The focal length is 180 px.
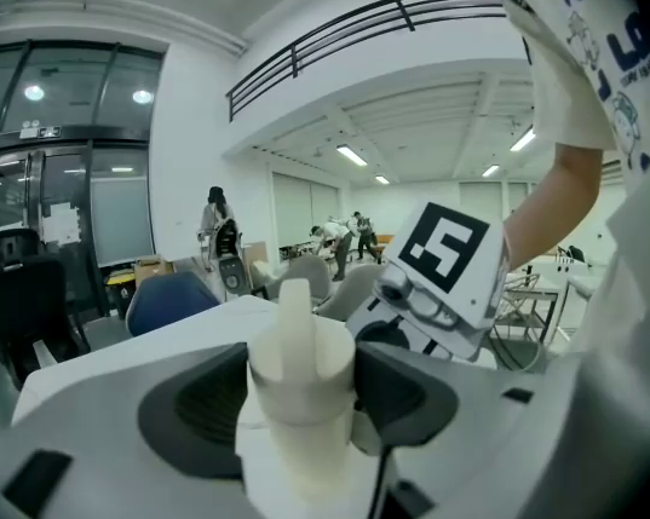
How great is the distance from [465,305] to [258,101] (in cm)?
312.9

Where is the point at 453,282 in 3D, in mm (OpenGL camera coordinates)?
(82, -15, -105)

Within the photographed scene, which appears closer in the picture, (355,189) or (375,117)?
(375,117)

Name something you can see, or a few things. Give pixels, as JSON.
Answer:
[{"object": "cream drink container", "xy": [298, 351]}]

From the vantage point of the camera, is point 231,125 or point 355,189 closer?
point 231,125

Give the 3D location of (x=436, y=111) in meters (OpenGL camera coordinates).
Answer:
(1.668, 2.106, -2.006)

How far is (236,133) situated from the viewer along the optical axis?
2252mm

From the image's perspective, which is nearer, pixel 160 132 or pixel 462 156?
pixel 160 132

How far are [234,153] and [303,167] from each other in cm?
204.9

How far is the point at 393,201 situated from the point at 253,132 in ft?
14.736

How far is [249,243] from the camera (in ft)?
10.249

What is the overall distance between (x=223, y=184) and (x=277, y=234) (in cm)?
157.3

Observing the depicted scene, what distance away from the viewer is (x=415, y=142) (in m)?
3.112

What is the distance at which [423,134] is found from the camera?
109.41 inches

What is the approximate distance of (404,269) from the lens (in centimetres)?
13.7

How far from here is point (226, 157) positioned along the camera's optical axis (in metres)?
2.634

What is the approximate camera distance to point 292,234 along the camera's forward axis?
431.0 cm

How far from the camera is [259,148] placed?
10.049 feet
